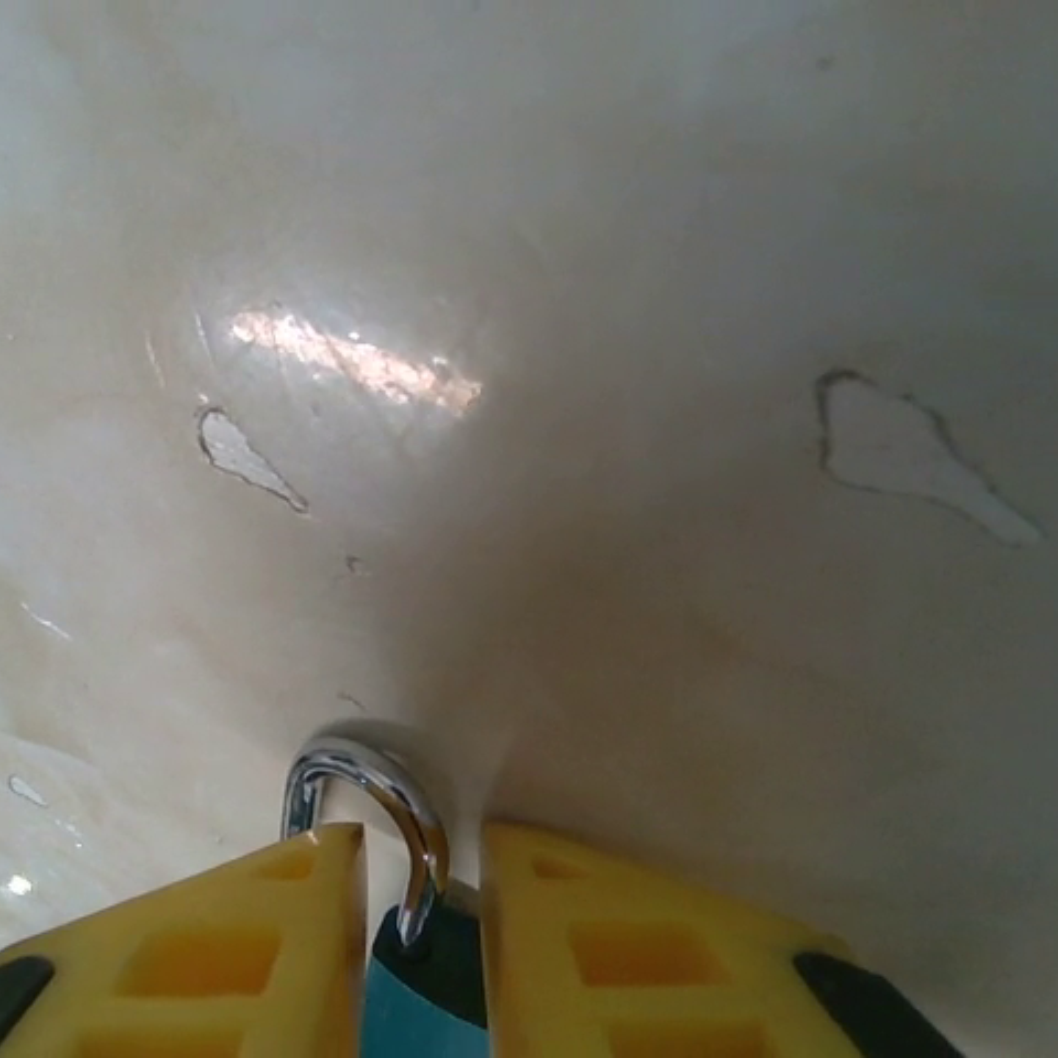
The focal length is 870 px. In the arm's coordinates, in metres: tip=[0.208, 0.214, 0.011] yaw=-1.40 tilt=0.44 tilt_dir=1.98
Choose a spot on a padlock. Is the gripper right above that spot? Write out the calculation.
Padlock: pixel (419, 992)
Spot straight below the gripper: (425, 865)
Offset right in the picture ≈ 0.003 m
Offset up in the picture ≈ -0.011 m
Picture right, in the arm's axes = (cos(yaw), sin(yaw)) = (cos(-1.40), sin(-1.40)) = (0.170, -0.985)
Picture up, in the arm's axes = (-sin(yaw), cos(yaw)) = (0.985, 0.170)
Move = offset right * picture right + offset up * picture up = 0.003 * (0.170, -0.985) + (-0.011) * (0.985, 0.170) = (-0.010, -0.005) m
New position = tip + move = (0.208, 0.214) + (-0.010, -0.005) = (0.198, 0.209) m
Length of the move = sqrt((-0.010)^2 + (-0.005)^2) = 0.011 m
Lined up (within 0.02 m)? 0.011 < 0.02, so yes
